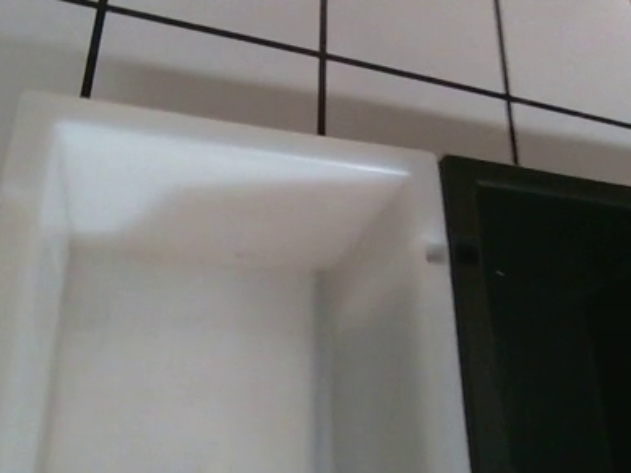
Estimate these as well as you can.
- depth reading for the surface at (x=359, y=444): 20.9 centimetres
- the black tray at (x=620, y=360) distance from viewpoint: 26.1 centimetres
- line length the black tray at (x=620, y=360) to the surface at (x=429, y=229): 13.0 centimetres
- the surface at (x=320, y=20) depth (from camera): 31.8 centimetres
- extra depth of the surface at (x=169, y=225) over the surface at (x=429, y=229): 3.0 centimetres
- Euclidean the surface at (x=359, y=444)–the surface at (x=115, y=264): 11.0 centimetres
